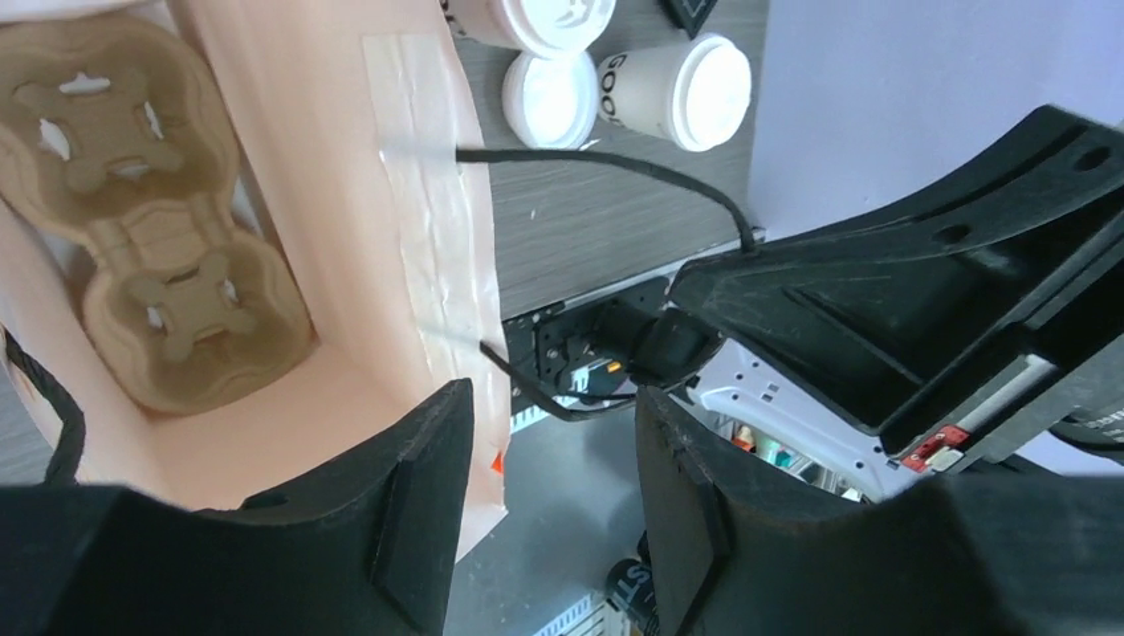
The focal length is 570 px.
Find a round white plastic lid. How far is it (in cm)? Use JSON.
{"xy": [716, 76], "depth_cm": 45.5}
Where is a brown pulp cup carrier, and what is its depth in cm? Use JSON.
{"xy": [192, 308], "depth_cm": 33.6}
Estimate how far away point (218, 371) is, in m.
0.345
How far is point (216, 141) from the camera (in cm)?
31.8
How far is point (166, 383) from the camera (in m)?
0.331
